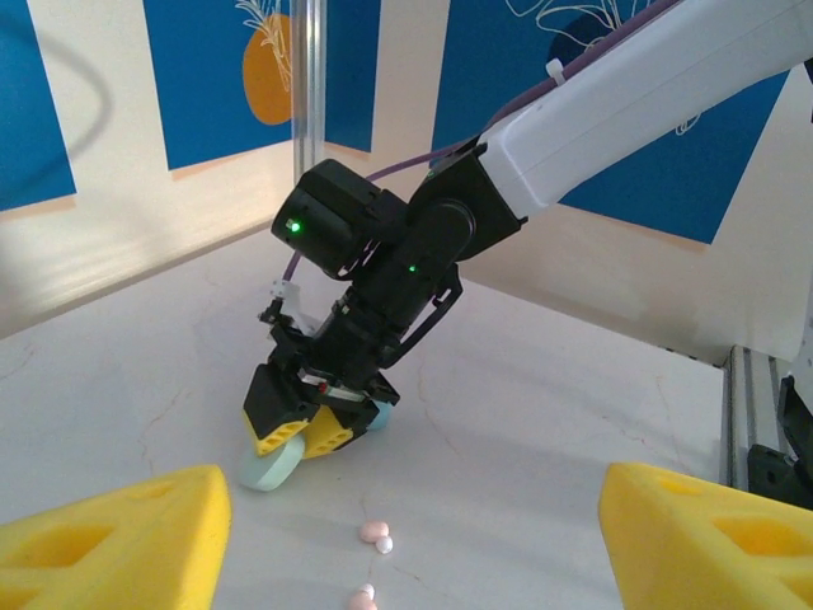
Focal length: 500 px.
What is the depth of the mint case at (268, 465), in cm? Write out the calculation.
Real size ≈ 5.4 cm
Edges: (238, 473), (301, 458)
Size in pixels = √((301 - 238)² + (473 - 458)²) = 65 px
Distance = focal length × real size / size in pixels = 500 × 5.4 / 65 = 41.5 cm
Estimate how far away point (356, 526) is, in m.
0.389
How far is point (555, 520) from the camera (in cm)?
41.1
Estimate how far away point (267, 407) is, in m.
0.368
